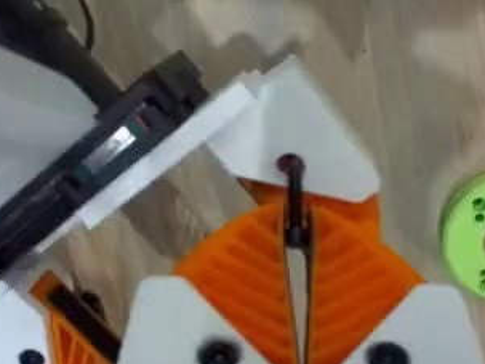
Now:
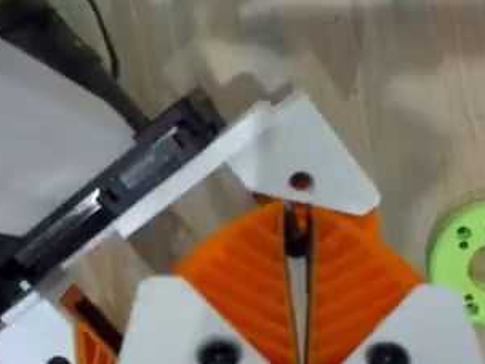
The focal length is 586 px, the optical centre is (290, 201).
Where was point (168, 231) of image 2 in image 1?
[165, 201]
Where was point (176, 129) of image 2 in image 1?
[144, 106]
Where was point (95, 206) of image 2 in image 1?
[55, 194]
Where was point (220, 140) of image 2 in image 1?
[196, 117]
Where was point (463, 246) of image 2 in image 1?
[479, 218]
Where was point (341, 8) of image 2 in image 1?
out of view
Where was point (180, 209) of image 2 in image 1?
[175, 180]
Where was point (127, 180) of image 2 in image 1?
[90, 165]
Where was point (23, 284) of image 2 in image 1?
out of view
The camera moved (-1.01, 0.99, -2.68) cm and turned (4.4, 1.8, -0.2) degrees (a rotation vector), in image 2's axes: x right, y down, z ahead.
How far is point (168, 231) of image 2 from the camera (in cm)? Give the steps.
Match in image 1: (165, 201)
Lens distortion: small
With the camera's turn undone = (165, 201) rotated by (-4.4, -1.8, 0.2) degrees = (145, 246)
Disparity in x = 145 - 168 = -23 px
Pixels from centre = 145 - 290 = -145 px
Depth = (focal length · move right - pixels from centre · move ahead) / disparity = (586 · (-1.01) - (-145) · (-2.68)) / (-23) = (-591.86 - 388.6) / (-23) = -980.46 / (-23) = 42.6 cm
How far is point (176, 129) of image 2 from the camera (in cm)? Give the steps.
Match in image 1: (144, 106)
Lens distortion: small
With the camera's turn undone = (144, 106) rotated by (-4.4, -1.8, 0.2) degrees = (126, 151)
Disparity in x = 126 - 176 = -50 px
Pixels from centre = 126 - 290 = -164 px
Depth = (focal length · move right - pixels from centre · move ahead) / disparity = (586 · (-1.01) - (-164) · (-2.68)) / (-50) = (-591.86 - 439.52) / (-50) = -1031.38 / (-50) = 20.6 cm
